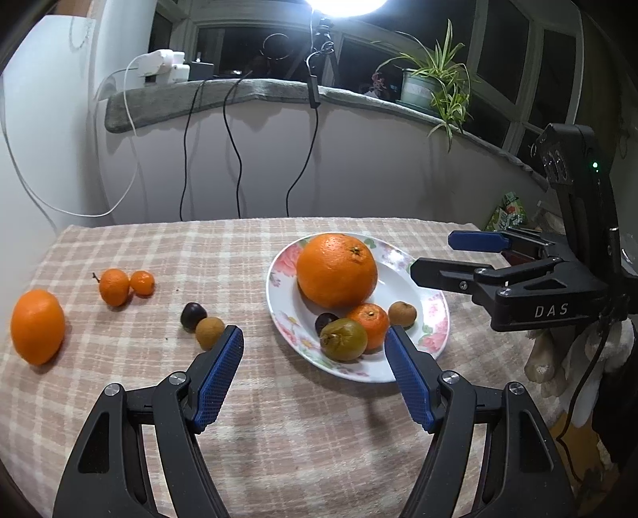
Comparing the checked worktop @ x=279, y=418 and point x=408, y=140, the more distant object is point x=408, y=140.
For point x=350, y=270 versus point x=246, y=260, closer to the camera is point x=350, y=270.
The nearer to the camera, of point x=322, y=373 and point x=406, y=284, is point x=322, y=373.
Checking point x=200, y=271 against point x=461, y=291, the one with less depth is point x=461, y=291.
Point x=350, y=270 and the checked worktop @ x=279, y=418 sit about 12.7 centimetres from each other.
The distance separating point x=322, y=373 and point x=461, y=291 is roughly 12.2 centimetres.
